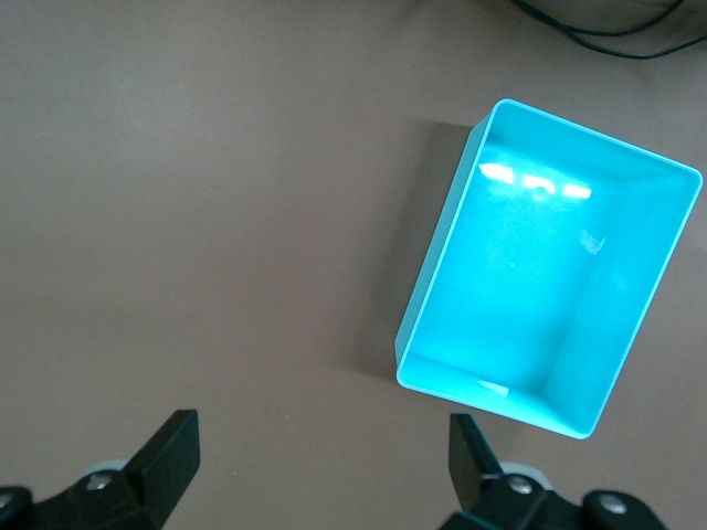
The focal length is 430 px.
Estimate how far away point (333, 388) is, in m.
0.568
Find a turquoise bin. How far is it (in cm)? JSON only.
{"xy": [563, 218], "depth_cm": 54.8}
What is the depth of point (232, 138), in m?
0.515
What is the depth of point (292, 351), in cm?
55.8
